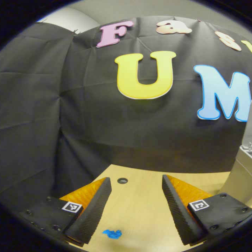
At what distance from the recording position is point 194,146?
1.610 feet

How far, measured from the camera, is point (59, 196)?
0.619 metres

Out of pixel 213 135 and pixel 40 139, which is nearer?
pixel 213 135

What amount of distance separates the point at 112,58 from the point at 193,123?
694mm

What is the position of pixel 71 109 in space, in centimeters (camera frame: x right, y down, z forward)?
(-42.1, -14.6, 76.8)

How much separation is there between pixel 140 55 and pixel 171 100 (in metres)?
0.382

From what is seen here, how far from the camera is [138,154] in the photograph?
0.625m

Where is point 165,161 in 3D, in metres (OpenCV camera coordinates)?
(0.220, 0.225, 0.565)

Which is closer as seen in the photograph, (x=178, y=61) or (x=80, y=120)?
(x=178, y=61)

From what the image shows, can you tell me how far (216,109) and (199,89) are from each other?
0.148m

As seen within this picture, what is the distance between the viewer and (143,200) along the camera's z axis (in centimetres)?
35.6

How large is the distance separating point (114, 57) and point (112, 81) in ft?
0.740

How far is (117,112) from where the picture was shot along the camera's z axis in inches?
24.97

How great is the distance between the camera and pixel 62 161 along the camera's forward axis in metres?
0.778

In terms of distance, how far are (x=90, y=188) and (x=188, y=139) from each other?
0.537 m

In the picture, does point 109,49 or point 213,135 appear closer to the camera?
point 213,135

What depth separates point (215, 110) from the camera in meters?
0.405

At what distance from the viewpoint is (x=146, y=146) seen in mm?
594

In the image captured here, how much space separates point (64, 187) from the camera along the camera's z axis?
2.347 feet

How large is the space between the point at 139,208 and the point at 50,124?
31.56 inches

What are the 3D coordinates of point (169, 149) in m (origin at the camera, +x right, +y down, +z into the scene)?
(0.231, 0.144, 0.547)
